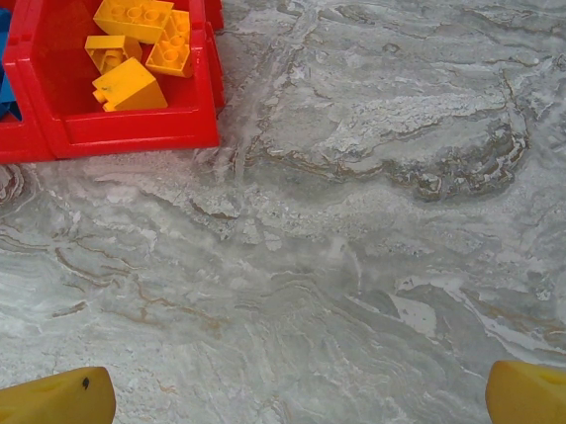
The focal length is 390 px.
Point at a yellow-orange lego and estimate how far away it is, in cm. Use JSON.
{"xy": [140, 20], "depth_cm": 33.1}
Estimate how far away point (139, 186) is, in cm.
30.0
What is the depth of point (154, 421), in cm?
24.0
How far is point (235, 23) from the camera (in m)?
0.358
